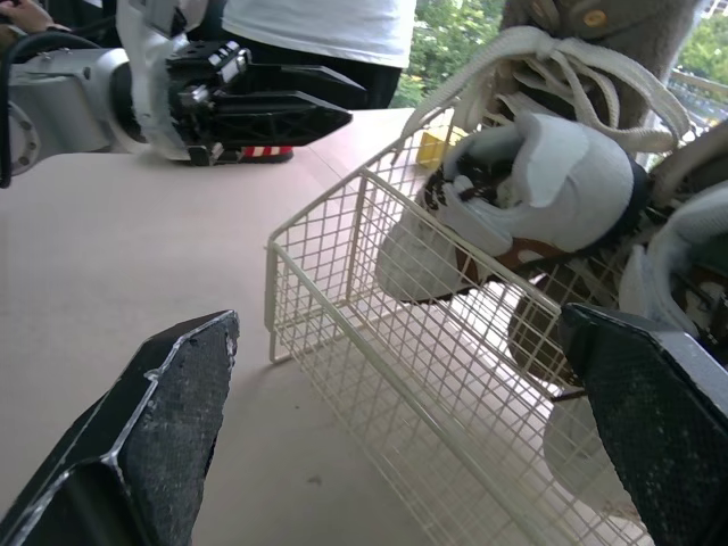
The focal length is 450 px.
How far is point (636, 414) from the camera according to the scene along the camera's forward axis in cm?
7.5

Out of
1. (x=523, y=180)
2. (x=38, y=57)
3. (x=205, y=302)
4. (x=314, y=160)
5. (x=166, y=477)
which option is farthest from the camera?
(x=314, y=160)

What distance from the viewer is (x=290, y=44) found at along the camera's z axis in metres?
0.858

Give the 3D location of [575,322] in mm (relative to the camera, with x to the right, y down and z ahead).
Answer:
(46, 10, 95)

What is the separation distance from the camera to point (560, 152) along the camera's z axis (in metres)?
0.183

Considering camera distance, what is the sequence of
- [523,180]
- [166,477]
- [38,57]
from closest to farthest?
1. [166,477]
2. [523,180]
3. [38,57]

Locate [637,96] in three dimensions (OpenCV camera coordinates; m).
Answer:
(0.132, -0.086, 0.210)

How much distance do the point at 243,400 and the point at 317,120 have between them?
184 mm

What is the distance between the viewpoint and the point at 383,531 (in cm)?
24.0

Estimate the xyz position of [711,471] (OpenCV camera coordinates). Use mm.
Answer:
(48, 27, 60)

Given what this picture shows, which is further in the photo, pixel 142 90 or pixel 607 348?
pixel 142 90

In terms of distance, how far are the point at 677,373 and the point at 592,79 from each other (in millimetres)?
191

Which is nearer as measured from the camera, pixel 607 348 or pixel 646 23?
pixel 607 348

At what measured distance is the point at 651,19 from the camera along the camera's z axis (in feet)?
0.651

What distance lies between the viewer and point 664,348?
0.234ft

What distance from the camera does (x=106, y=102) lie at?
0.255 metres

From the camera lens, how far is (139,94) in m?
0.239

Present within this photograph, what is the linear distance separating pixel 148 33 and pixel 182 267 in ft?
0.666

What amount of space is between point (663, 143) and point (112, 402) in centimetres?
23.9

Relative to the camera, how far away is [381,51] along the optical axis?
89.8cm

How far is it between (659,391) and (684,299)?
0.365 feet
